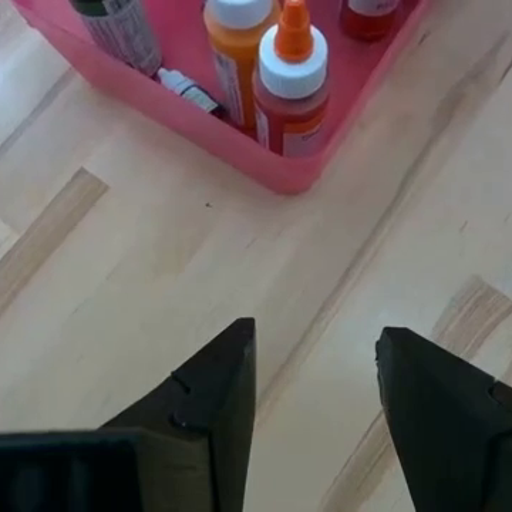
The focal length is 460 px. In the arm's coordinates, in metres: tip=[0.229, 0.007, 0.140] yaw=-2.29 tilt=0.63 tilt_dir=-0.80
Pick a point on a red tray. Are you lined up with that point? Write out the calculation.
Red tray: at (359, 59)
Going straight down, the gripper lands at: (284, 369)
Offset right in the image ~ 0.047 m
Offset up in the image ~ 0.189 m
Image right, in the arm's axes = (cos(yaw), sin(yaw)) = (cos(-2.29), sin(-2.29)) = (-0.659, -0.752)
Image up, in the arm's axes = (-sin(yaw), cos(yaw)) = (0.752, -0.659)
Move = offset right * image right + offset up * image up = 0.047 * (-0.659, -0.752) + 0.189 * (0.752, -0.659) = (0.111, -0.160) m
Target = tip + move = (0.229, 0.007) + (0.111, -0.160) = (0.340, -0.153) m
Distance to move = sqrt(0.111**2 + (-0.160)**2) = 0.195 m
Lined up (within 0.02 m)? 0.195 >= 0.02, so no
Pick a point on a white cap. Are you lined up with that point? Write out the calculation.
White cap: at (293, 80)
Going straight down, the gripper lands at: (284, 369)
Offset right in the image ~ -0.002 m
Offset up in the image ~ 0.104 m
Image right, in the arm's axes = (cos(yaw), sin(yaw)) = (cos(-2.29), sin(-2.29)) = (-0.659, -0.752)
Image up, in the arm's axes = (-sin(yaw), cos(yaw)) = (0.752, -0.659)
Move = offset right * image right + offset up * image up = -0.002 * (-0.659, -0.752) + 0.104 * (0.752, -0.659) = (0.080, -0.067) m
Target = tip + move = (0.229, 0.007) + (0.080, -0.067) = (0.309, -0.060) m
Distance to move = sqrt(0.080**2 + (-0.067)**2) = 0.104 m
Lined up (within 0.02 m)? 0.104 >= 0.02, so no
